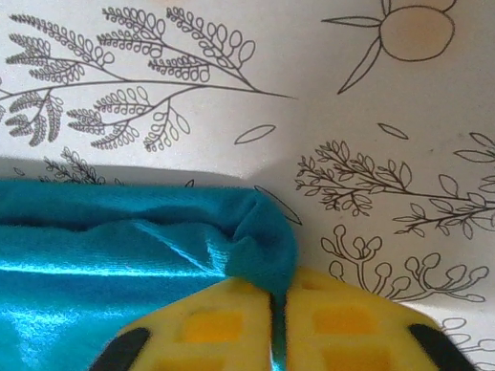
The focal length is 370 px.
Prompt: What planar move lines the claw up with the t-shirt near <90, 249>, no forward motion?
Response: Go 4.9 cm left and 0.5 cm up.

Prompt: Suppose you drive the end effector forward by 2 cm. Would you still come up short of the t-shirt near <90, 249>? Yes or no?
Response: no

